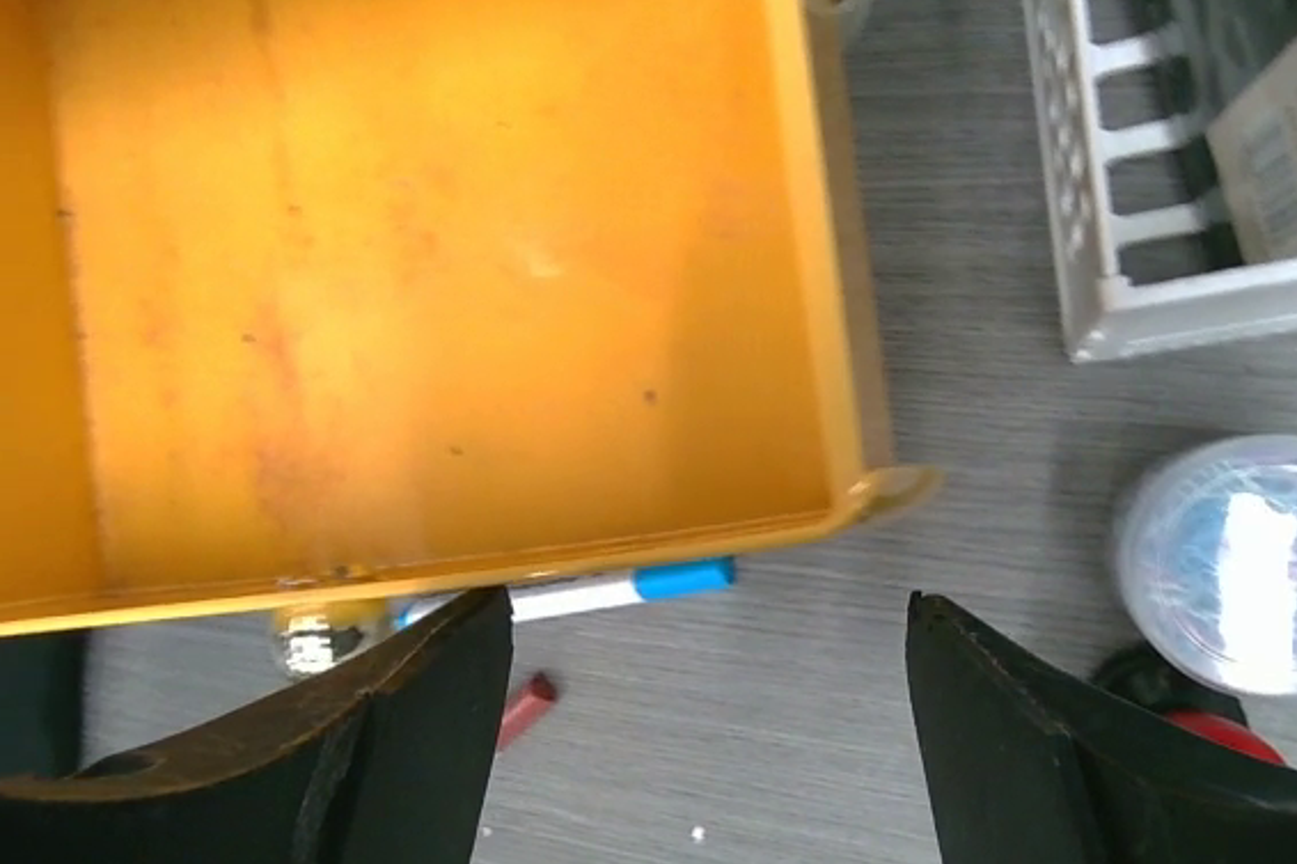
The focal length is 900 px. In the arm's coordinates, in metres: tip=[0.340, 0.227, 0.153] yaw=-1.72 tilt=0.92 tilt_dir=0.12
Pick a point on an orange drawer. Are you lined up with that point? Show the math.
Orange drawer: pixel (438, 255)
Going straight down, the gripper lands at: (851, 566)
Offset right in the picture ≈ -0.074 m
Offset up in the picture ≈ 0.074 m
Picture right, in the arm's axes = (cos(yaw), sin(yaw)) = (cos(-1.72), sin(-1.72)) = (-0.149, -0.989)
Picture up, in the arm's axes = (-sin(yaw), cos(yaw)) = (0.989, -0.149)
Move = offset right · picture right + offset up · picture up = -0.074 · (-0.149, -0.989) + 0.074 · (0.989, -0.149) = (0.084, 0.062) m
New position = tip + move = (0.340, 0.227) + (0.084, 0.062) = (0.424, 0.289) m
Distance to move = √(0.084² + 0.062²) = 0.104 m
Lined up (within 0.02 m)? 0.104 ≥ 0.02, so no
